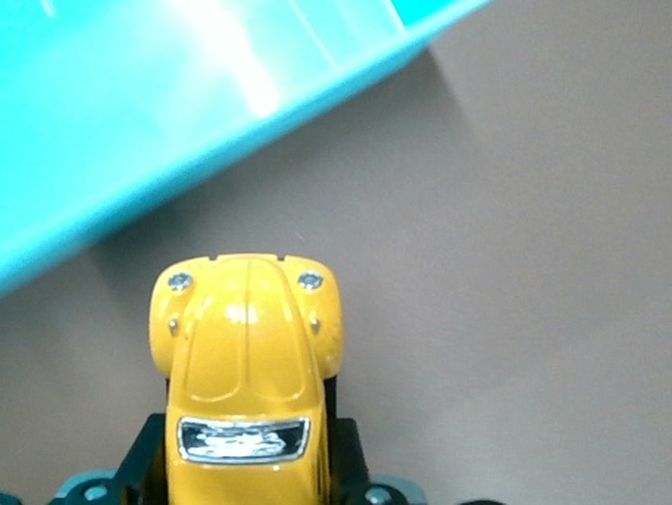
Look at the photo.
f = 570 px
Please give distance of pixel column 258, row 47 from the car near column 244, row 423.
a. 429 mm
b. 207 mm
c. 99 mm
b
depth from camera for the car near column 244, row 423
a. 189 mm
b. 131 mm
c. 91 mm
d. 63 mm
b
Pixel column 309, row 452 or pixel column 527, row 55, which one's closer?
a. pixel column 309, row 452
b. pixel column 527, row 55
a
